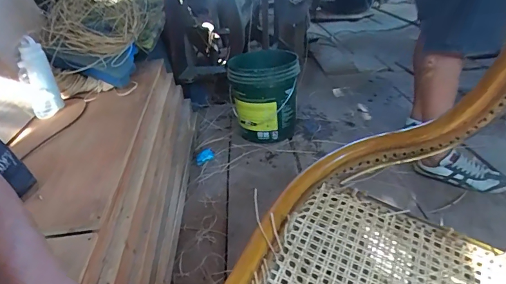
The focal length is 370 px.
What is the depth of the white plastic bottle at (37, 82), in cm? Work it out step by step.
Edge pixels: (22, 38), (54, 115)
Real size ≈ 27.6 cm
Size in the image = √((54 - 22)² + (115 - 38)²) = 83 px
Depth = focal length · real size / size in the image = 370 · 27.6 / 83 = 123.0 cm
